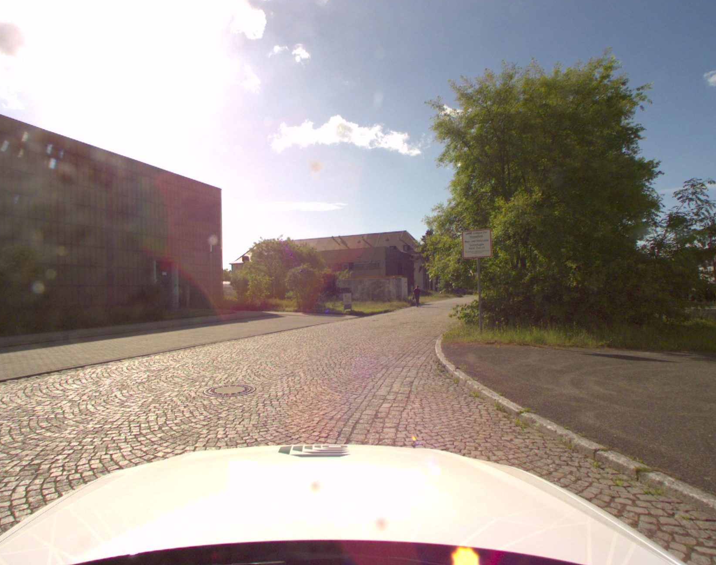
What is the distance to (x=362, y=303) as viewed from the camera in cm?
3755

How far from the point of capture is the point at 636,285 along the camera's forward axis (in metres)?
11.7

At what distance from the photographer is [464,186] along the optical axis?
14260 millimetres

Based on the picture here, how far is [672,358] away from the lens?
8.57 m

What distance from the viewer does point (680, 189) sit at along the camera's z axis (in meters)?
11.3

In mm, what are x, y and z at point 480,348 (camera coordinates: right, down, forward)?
(2738, 1497, 10118)

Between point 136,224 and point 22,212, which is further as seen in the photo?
point 136,224

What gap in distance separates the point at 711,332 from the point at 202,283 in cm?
3043

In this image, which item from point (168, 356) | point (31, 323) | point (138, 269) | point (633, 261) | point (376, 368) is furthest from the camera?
point (138, 269)

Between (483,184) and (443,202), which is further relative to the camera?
(443,202)

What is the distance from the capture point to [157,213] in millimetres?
28753

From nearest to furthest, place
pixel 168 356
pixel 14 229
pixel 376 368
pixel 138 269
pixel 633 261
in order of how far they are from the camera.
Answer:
pixel 376 368 < pixel 168 356 < pixel 633 261 < pixel 14 229 < pixel 138 269

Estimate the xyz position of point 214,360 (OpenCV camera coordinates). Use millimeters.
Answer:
(-3105, 1662, 8739)

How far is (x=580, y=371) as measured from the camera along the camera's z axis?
722 cm

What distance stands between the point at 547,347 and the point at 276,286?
3602cm

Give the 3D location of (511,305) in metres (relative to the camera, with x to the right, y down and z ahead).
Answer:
(4.34, 0.66, 12.89)

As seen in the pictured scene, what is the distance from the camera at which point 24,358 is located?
862cm

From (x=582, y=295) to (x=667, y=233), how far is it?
2730 mm

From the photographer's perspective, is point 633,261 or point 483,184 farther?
point 483,184

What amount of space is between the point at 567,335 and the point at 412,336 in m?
4.19

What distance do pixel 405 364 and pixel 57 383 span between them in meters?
6.21

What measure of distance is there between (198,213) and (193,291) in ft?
20.6

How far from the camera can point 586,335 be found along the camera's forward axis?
10.6m
